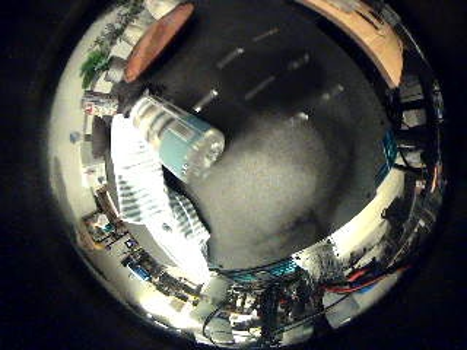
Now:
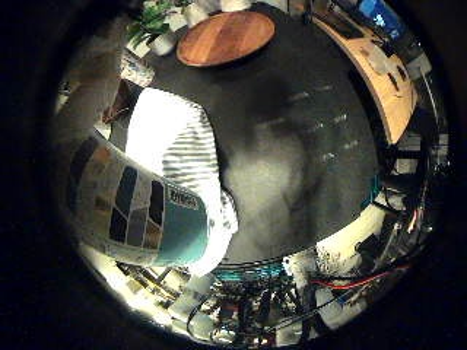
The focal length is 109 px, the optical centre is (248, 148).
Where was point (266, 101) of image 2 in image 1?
[195, 79]
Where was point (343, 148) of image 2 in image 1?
[323, 99]
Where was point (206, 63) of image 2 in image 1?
[139, 72]
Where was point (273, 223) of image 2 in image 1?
[247, 226]
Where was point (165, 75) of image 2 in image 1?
[124, 97]
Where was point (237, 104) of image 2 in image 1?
[170, 96]
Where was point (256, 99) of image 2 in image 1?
[185, 83]
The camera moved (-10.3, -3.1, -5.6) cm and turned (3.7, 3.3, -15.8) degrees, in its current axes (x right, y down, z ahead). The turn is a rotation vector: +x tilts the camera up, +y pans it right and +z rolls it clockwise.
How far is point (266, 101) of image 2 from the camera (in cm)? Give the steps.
Match in image 1: (195, 79)
Lens distortion: too large to triangulate
Estimated depth ≈ 21.6 cm
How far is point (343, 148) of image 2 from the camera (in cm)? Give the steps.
Match in image 1: (323, 99)
Lens distortion: too large to triangulate
Estimated depth ≈ 19.4 cm
